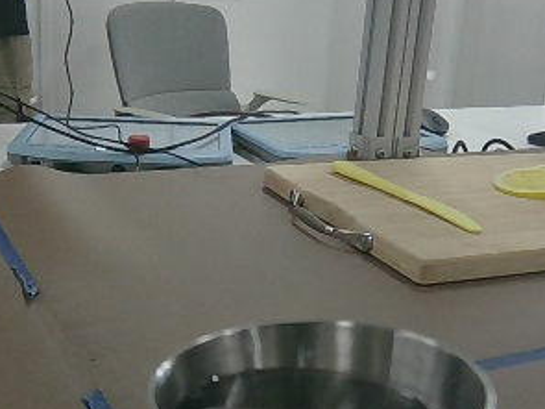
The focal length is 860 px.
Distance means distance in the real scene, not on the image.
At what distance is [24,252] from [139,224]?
0.096m

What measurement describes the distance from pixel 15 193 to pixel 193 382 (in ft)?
1.654

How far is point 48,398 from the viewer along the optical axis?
0.384 metres

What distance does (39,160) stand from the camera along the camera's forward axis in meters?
1.100

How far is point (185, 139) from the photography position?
1206 mm

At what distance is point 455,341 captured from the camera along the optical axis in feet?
1.548

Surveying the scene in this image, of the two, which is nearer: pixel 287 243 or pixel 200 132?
pixel 287 243

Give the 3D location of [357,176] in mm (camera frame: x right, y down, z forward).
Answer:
(69, -23, 707)

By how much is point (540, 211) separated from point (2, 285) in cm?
40.1

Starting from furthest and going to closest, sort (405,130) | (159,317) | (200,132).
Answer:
(200,132)
(405,130)
(159,317)

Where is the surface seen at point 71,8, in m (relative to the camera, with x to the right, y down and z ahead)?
(-0.600, -0.583, 2.564)

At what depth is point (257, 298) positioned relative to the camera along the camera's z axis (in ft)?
1.672

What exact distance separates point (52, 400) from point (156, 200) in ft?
1.038

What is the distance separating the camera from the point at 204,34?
7.960 ft

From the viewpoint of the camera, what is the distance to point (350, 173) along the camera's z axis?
0.714 m

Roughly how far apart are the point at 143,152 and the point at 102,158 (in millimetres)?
52

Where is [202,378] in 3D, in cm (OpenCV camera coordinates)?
(-1.7, 4.2, 20.8)

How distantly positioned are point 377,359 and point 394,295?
1.045 ft

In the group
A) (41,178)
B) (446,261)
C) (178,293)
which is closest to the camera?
(178,293)

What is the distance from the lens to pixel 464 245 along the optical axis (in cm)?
57.6

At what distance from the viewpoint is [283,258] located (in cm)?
58.2

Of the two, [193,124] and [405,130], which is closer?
[405,130]

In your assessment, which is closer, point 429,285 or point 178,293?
point 178,293
